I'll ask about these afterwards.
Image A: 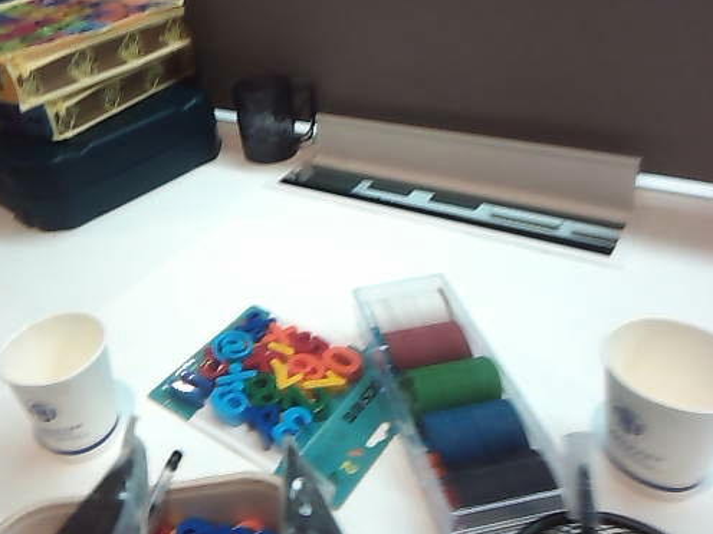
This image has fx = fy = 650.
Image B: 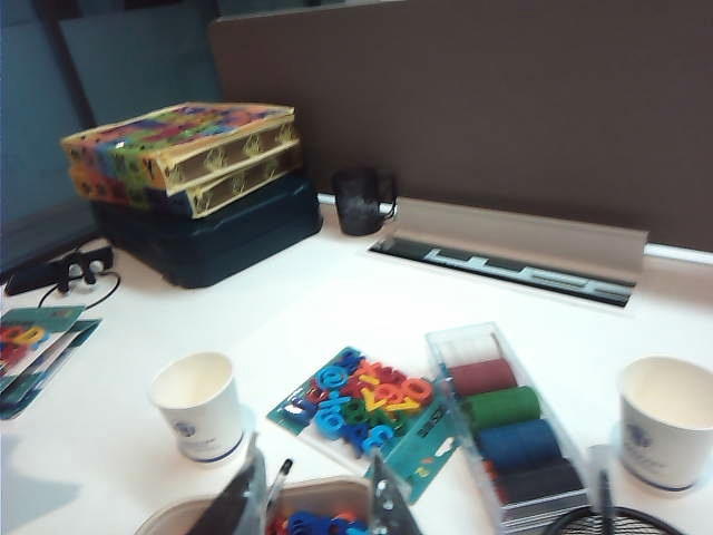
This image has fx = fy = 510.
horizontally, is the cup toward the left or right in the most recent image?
Right.
